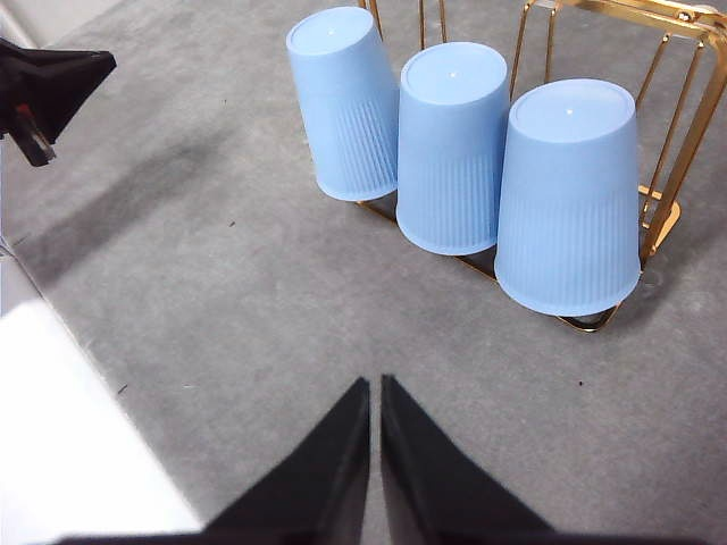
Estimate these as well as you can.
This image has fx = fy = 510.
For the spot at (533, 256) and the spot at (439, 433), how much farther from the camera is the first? 18.0 centimeters
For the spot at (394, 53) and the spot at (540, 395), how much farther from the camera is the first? 22.8 centimeters
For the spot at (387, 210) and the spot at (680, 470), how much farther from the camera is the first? 14.4 centimeters
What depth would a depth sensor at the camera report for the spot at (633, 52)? 47.3 centimeters
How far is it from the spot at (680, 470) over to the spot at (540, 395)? 8.1 centimeters
